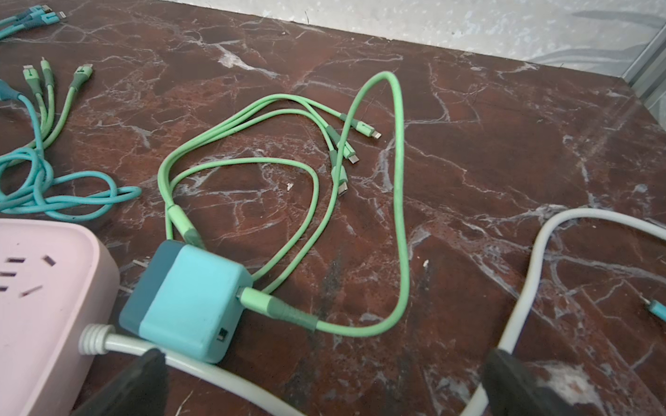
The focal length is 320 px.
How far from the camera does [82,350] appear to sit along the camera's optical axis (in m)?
0.137

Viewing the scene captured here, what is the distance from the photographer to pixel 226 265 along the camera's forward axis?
0.151 m

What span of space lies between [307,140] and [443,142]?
11.6 cm

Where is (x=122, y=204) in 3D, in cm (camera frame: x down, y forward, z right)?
(-0.3, 20.2, -13.7)

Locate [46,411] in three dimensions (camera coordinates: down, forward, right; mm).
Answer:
(72, 123, -109)

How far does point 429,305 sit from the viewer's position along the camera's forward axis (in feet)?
0.619

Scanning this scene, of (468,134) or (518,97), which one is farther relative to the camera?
(518,97)

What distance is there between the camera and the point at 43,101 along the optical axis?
24.4 cm

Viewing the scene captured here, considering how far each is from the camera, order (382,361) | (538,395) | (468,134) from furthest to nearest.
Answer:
(468,134) → (382,361) → (538,395)

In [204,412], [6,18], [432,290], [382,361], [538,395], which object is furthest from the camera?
[6,18]

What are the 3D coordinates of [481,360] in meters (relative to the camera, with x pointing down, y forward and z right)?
(0.074, 0.175, 0.077)

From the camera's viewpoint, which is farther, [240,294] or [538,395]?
[240,294]

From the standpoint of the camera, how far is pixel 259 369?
0.160 metres

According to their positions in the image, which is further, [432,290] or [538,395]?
[432,290]

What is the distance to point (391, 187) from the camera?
0.237 m

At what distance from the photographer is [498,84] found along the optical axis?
1.110 ft

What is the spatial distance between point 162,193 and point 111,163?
0.058m

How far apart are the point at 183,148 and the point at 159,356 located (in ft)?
0.545

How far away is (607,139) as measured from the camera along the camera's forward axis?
0.990 feet

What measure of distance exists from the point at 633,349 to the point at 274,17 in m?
0.452

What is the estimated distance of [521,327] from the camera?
0.189 metres

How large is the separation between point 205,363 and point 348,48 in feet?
1.042

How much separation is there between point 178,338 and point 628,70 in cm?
55.1
